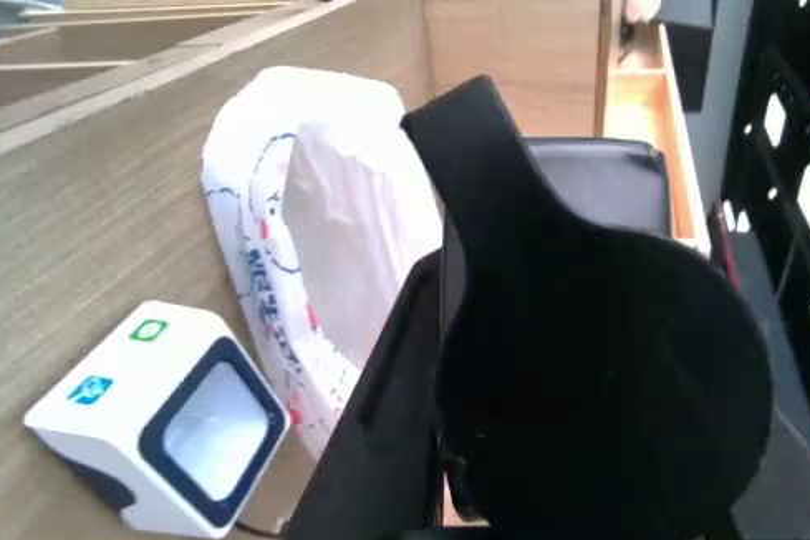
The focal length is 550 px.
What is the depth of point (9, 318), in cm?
25.9
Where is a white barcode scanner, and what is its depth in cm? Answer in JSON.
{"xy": [163, 419], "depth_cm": 28.4}
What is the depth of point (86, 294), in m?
0.298
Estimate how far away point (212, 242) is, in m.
0.391
